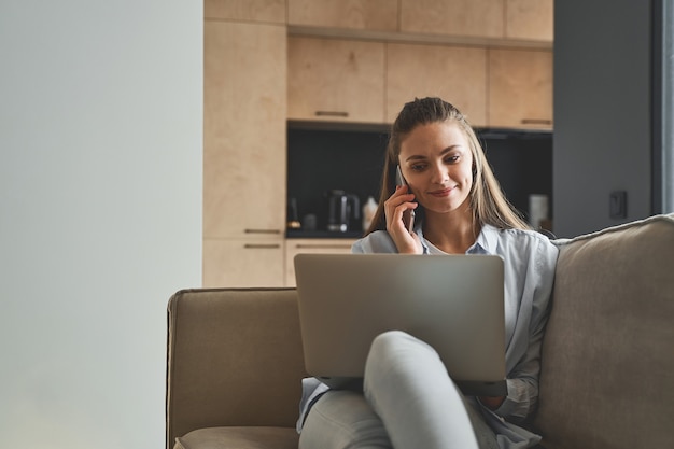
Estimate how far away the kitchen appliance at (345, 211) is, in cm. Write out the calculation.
Edge pixels: (341, 189), (341, 233)
Physical span ≈ 24.7 cm
Span in the image = 233 − 189 = 44 px
Focal length ≈ 830 px
Depth = focal length × physical span ÷ span in the image = 830 × 24.7 ÷ 44 = 465.9 cm
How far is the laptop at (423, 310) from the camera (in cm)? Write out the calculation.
Edge pixels: (300, 323), (505, 323)
Physical span ≈ 33.1 cm
Span in the image = 505 − 300 = 205 px
Depth = focal length × physical span ÷ span in the image = 830 × 33.1 ÷ 205 = 134.0 cm
